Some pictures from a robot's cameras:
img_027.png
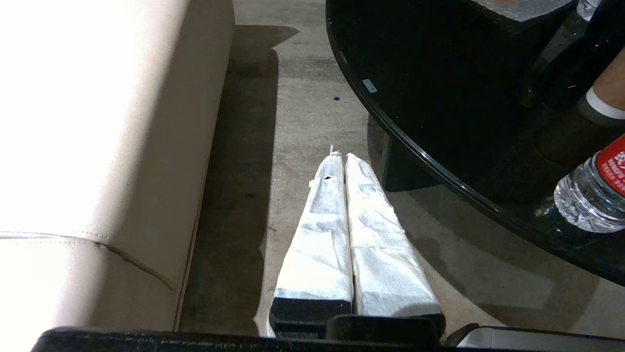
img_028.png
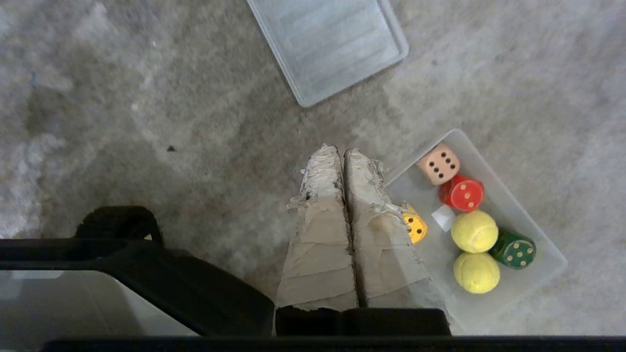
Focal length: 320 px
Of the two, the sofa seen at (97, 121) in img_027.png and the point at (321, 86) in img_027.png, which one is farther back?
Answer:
The point at (321, 86) in img_027.png is further.
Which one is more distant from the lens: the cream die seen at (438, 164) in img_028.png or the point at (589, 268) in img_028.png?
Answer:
I'd go with the point at (589, 268) in img_028.png.
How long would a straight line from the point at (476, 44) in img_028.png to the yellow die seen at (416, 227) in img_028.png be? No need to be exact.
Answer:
They're about 29 centimetres apart.
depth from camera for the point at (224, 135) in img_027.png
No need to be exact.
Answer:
92 centimetres, roughly.
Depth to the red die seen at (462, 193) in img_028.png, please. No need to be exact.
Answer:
About 45 centimetres from the camera.
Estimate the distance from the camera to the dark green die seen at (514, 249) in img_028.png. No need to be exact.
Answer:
Roughly 46 centimetres.
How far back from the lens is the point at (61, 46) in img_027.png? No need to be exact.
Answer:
I'd say 43 centimetres.
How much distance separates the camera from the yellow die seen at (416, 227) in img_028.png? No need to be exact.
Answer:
46 centimetres from the camera.
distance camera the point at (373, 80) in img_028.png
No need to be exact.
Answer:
Somewhere near 48 centimetres.
